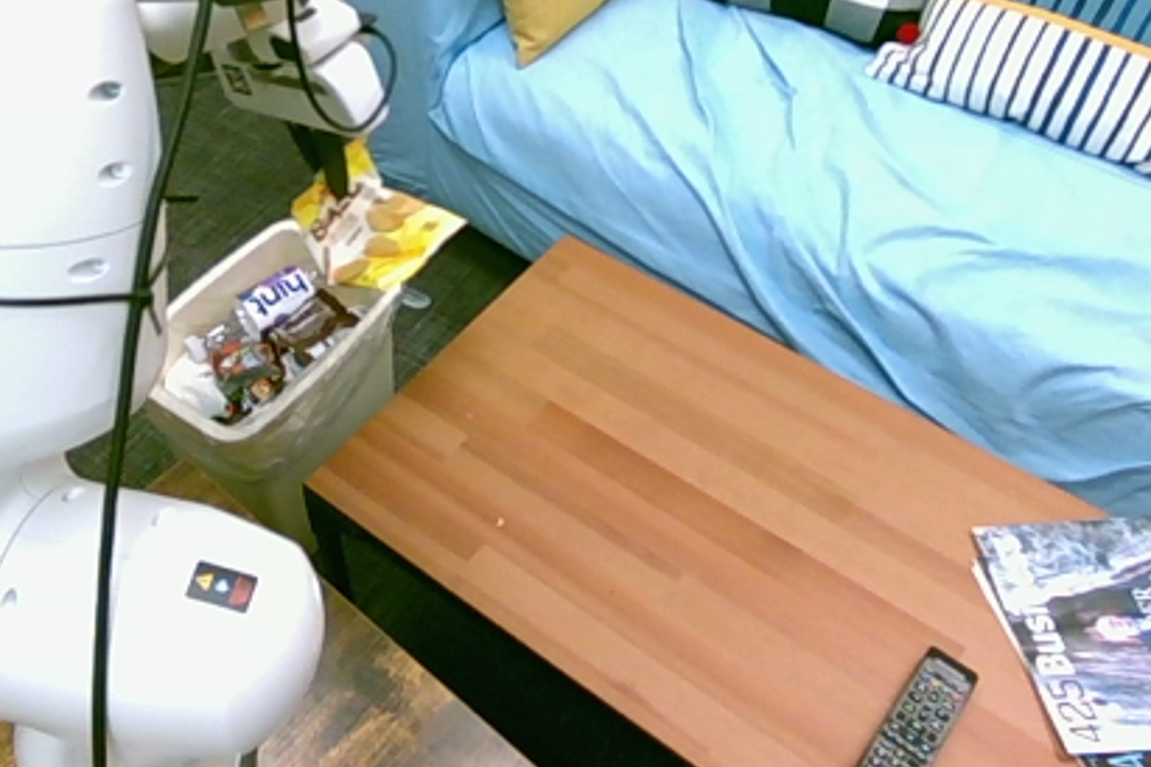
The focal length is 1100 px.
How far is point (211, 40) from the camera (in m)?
0.844
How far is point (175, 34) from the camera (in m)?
0.823
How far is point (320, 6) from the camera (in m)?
0.933
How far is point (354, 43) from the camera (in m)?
0.938
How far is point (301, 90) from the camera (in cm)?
97.5
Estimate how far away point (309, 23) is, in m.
0.918
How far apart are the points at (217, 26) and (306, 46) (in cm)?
9.4
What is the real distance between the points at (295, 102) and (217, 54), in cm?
10.3
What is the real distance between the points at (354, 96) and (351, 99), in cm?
0.4
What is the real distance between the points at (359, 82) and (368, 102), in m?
0.019
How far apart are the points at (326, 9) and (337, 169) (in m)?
0.178
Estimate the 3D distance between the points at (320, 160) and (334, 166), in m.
0.015
